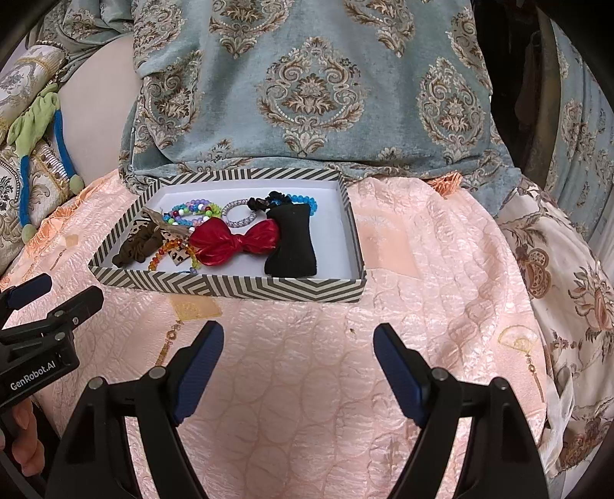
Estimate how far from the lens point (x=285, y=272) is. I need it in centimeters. 23.4 cm
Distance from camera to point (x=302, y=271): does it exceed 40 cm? no
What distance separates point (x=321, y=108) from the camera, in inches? 14.6 in
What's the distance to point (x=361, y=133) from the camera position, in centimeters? 38.1 cm
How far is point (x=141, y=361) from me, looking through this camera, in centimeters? 16.8 cm
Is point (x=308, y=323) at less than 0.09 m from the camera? no
